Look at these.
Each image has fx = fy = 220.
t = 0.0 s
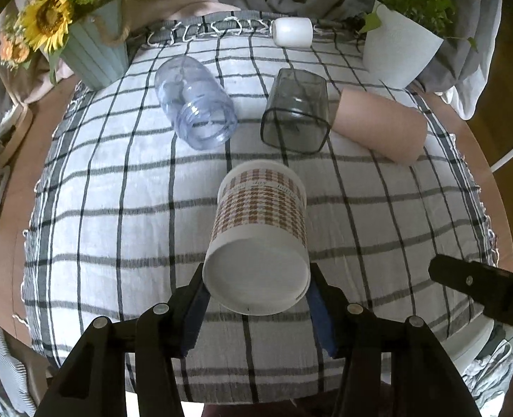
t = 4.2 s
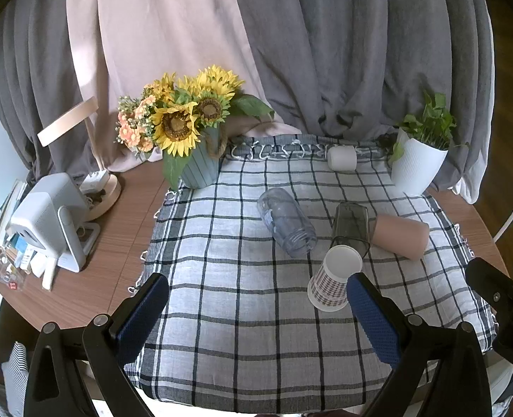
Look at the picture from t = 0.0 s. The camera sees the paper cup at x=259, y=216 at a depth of 9.5 centimetres.
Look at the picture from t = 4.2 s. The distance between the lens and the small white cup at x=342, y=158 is 49.1 centimetres.
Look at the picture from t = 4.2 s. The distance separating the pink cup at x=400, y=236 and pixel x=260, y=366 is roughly 29.9 centimetres.
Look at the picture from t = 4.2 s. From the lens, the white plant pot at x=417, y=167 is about 37.4 centimetres away.
